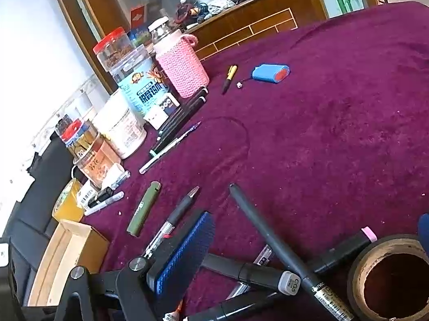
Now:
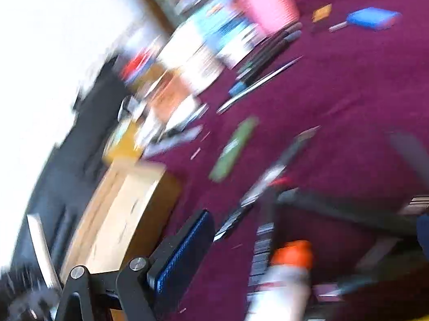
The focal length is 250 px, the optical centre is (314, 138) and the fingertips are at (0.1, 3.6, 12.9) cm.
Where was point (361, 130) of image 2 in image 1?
[237, 184]
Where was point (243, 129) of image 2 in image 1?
[149, 191]
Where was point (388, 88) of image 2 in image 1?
[268, 141]
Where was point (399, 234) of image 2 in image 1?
[247, 281]
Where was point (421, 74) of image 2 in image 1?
[301, 123]
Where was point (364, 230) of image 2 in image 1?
[227, 277]
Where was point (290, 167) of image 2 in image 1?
[179, 223]
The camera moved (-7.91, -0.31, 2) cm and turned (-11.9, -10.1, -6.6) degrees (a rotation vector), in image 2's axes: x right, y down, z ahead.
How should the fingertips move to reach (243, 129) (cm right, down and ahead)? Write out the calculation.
Same point in image 1: (149, 191)
Lens distortion: too large to triangulate
Depth ≈ 28.1 cm
Right of the camera ≈ -8.3 cm
Down from the camera ≈ -1.1 cm
Offset = (right, down, depth) − fingertips = (-8.3, -1.1, 28.1) − (0.1, 3.6, 12.9) = (-8.4, -4.7, 15.2) cm
Is that point where the fingertips would close? no
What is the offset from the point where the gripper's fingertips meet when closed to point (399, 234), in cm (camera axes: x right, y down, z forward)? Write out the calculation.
Same point in image 1: (247, 281)
Lens distortion: too large to triangulate
Depth ≈ 14.4 cm
Right of the camera ≈ 5.4 cm
Down from the camera ≈ 6.1 cm
Offset = (right, down, depth) − fingertips = (5.4, 6.1, 14.4) − (0.1, 3.6, 12.9) = (5.3, 2.5, 1.5) cm
Is that point where the fingertips would close? no
